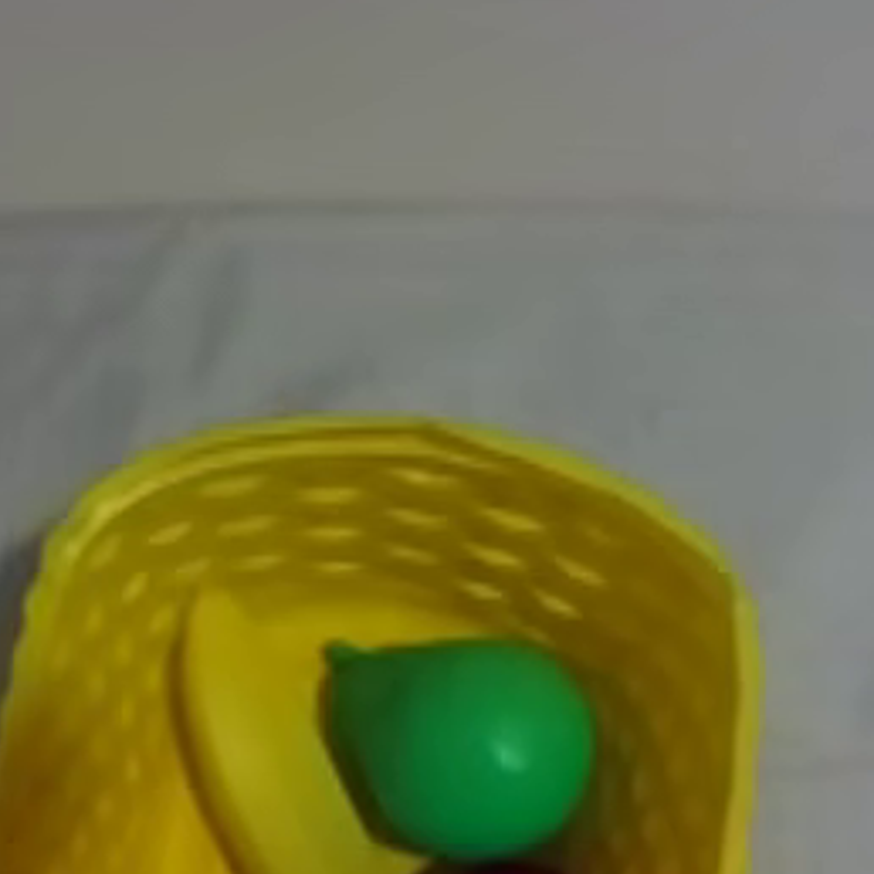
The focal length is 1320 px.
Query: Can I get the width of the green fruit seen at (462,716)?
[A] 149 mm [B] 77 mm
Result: B
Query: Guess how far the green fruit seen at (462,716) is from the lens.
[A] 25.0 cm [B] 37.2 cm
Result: B
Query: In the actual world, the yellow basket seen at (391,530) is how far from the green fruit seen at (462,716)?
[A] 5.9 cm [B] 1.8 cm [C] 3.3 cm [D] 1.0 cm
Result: A
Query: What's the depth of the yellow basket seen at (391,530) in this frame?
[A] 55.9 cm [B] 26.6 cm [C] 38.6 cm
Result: C
